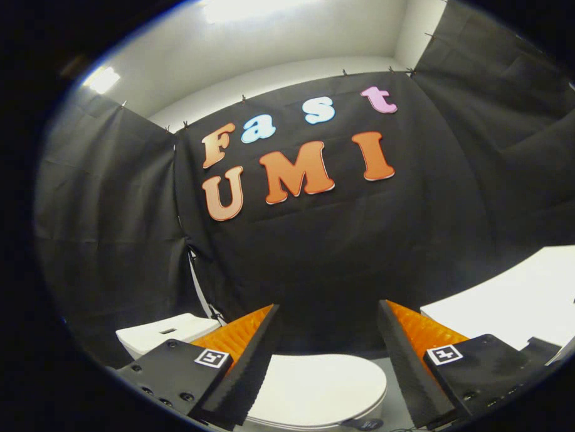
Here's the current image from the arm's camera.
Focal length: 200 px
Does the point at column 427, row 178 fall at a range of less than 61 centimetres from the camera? no
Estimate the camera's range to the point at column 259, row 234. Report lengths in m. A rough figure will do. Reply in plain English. The distance from the camera to the point at column 259, row 234 is 1.11 metres.
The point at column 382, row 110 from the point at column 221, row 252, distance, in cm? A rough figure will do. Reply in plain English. The 3D distance between the point at column 382, row 110 and the point at column 221, row 252 comes to 137 centimetres.
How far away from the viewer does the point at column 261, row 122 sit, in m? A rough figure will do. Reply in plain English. The camera is separated from the point at column 261, row 122 by 1.15 metres.
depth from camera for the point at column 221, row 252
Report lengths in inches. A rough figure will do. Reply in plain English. In this image, the depth of the point at column 221, row 252 is roughly 48 inches.
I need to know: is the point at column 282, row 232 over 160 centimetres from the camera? no
